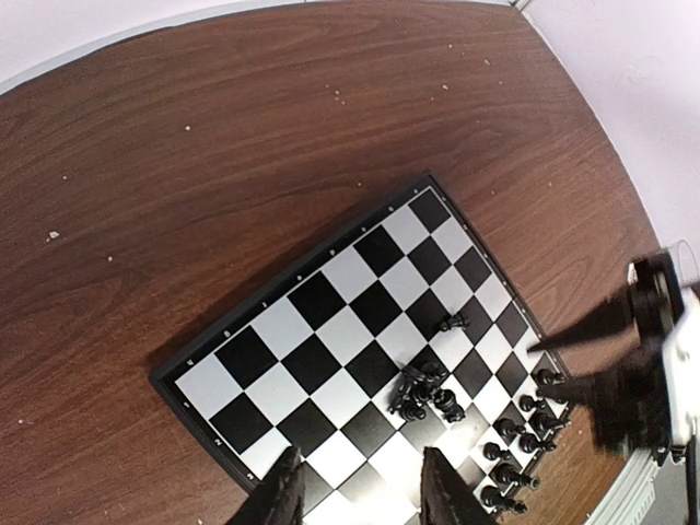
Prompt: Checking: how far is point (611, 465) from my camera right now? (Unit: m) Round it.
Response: 0.35

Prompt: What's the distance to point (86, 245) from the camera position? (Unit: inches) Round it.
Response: 9

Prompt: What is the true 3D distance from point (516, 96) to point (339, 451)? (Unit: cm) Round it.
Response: 46

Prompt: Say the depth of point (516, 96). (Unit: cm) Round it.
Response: 43

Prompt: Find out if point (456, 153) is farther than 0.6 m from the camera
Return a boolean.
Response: false

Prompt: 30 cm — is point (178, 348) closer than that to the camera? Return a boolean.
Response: true

